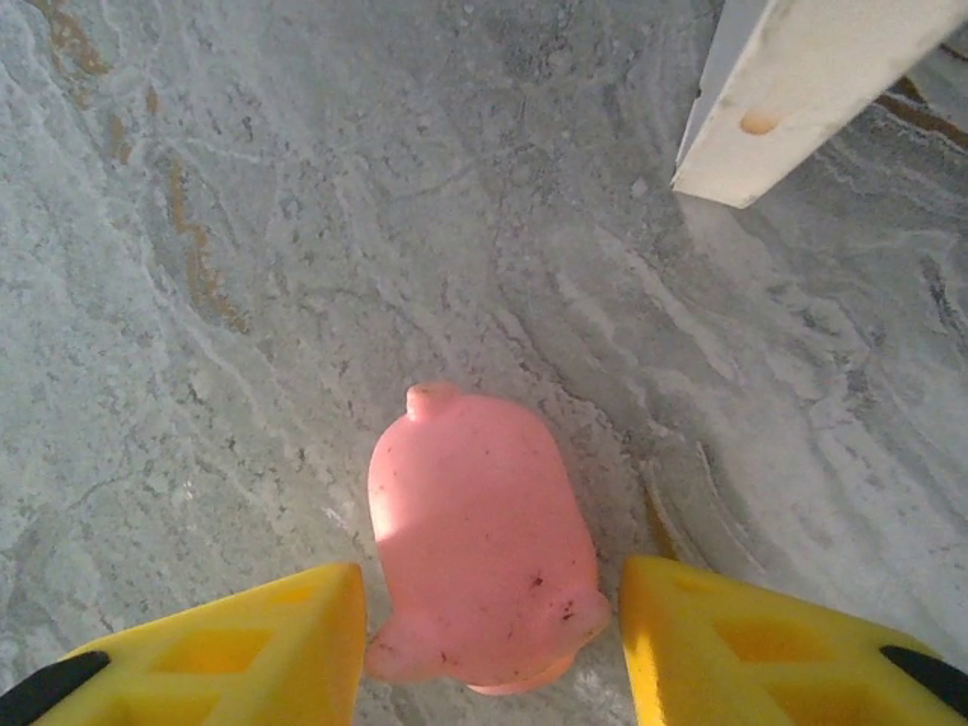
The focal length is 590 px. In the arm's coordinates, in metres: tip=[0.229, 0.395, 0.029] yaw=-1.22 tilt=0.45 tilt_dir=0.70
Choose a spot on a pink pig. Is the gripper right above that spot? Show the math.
Pink pig: pixel (477, 545)
Spot straight below the gripper: (492, 587)
Gap right in the picture: about 0.000 m
Gap up in the picture: about 0.012 m
Picture right, in the arm's axes = (cos(yaw), sin(yaw)) = (cos(-1.22), sin(-1.22)) = (0.344, -0.939)
Picture up, in the arm's axes = (-sin(yaw), cos(yaw)) = (0.939, 0.344)
Move = gap right * picture right + gap up * picture up = 0.000 * (0.344, -0.939) + 0.012 * (0.939, 0.344) = (0.011, 0.004) m
Target = tip + move = (0.229, 0.395) + (0.011, 0.004) = (0.240, 0.399) m
Length of the move = sqrt(0.011^2 + 0.004^2) = 0.012 m
Lined up (within 0.02 m)? 0.012 < 0.02, so yes
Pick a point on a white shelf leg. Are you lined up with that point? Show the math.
White shelf leg: pixel (819, 93)
Spot straight below the gripper: (492, 587)
Gap right in the picture: about 0.034 m
Gap up in the picture: about 0.059 m
Picture right, in the arm's axes = (cos(yaw), sin(yaw)) = (cos(-1.22), sin(-1.22)) = (0.344, -0.939)
Picture up, in the arm's axes = (-sin(yaw), cos(yaw)) = (0.939, 0.344)
Move = gap right * picture right + gap up * picture up = 0.034 * (0.344, -0.939) + 0.059 * (0.939, 0.344) = (0.067, -0.012) m
Target = tip + move = (0.229, 0.395) + (0.067, -0.012) = (0.296, 0.383) m
Length of the move = sqrt(0.067^2 + (-0.012)^2) = 0.068 m
Lined up (within 0.02 m)? 0.068 >= 0.02, so no
